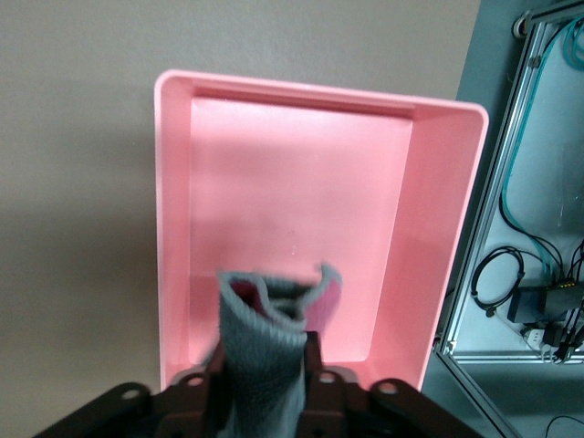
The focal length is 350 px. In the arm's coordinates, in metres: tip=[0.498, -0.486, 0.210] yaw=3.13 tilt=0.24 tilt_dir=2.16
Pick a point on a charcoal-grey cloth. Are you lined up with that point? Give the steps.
Charcoal-grey cloth: pixel (261, 347)
Going straight down, the gripper lands at: (270, 349)
Gap right in the image: about -0.004 m
Gap up in the image: about 0.025 m
Image right, in the arm's axes = (cos(yaw), sin(yaw)) = (cos(3.13), sin(3.13)) = (-1.000, 0.012)
Image up, in the arm's axes = (-sin(yaw), cos(yaw)) = (-0.012, -1.000)
Move = gap right * image right + gap up * image up = -0.004 * (-1.000, 0.012) + 0.025 * (-0.012, -1.000) = (0.004, -0.025) m
Goal = tip + move = (0.498, -0.486) + (0.004, -0.025) = (0.502, -0.511) m
Distance to move = sqrt(0.004^2 + (-0.025)^2) = 0.025 m
Lined up (within 0.02 m)? 0.025 >= 0.02, so no
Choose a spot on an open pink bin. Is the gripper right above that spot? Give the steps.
Open pink bin: pixel (401, 228)
Going straight down, the gripper lands at: (270, 349)
Gap right in the image: about 0.157 m
Gap up in the image: about -0.019 m, after correcting for the viewing angle (in raw pixels, the point is above the landing spot)
Image right, in the arm's axes = (cos(yaw), sin(yaw)) = (cos(3.13), sin(3.13)) = (-1.000, 0.012)
Image up, in the arm's axes = (-sin(yaw), cos(yaw)) = (-0.012, -1.000)
Move = gap right * image right + gap up * image up = 0.157 * (-1.000, 0.012) + (-0.019) * (-0.012, -1.000) = (-0.157, 0.021) m
Goal = tip + move = (0.498, -0.486) + (-0.157, 0.021) = (0.341, -0.465) m
Distance to move = sqrt((-0.157)^2 + 0.021^2) = 0.158 m
Lined up (within 0.02 m)? 0.158 >= 0.02, so no
